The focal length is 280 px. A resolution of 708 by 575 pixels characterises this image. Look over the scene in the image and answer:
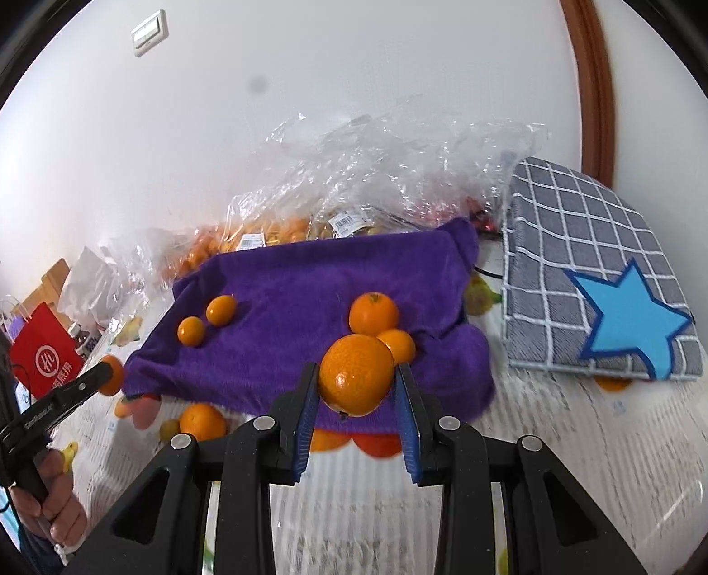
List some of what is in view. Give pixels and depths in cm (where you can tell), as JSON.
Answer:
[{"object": "blue star", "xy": [596, 281], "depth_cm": 20.1}, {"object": "red paper bag", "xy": [44, 358]}]

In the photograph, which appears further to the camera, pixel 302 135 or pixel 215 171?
pixel 215 171

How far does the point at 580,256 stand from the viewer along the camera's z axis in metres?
0.227

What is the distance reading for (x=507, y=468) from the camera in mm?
59

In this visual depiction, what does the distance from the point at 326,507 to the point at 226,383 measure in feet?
0.384

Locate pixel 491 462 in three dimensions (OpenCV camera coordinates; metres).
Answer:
(0.040, 0.050, 0.061)

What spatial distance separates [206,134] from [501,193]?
49.8 cm

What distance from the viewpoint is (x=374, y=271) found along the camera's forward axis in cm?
31.6

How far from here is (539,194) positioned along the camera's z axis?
280mm

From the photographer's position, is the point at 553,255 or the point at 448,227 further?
the point at 448,227

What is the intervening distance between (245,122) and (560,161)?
0.597 metres

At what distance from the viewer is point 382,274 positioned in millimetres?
310

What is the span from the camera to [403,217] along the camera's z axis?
349 millimetres

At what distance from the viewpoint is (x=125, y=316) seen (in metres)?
0.343

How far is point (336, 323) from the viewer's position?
26.3 centimetres

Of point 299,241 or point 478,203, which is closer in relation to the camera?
point 478,203

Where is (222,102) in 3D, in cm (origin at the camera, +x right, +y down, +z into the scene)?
(-23.5, -33.5, 37.8)

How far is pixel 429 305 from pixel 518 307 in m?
0.085
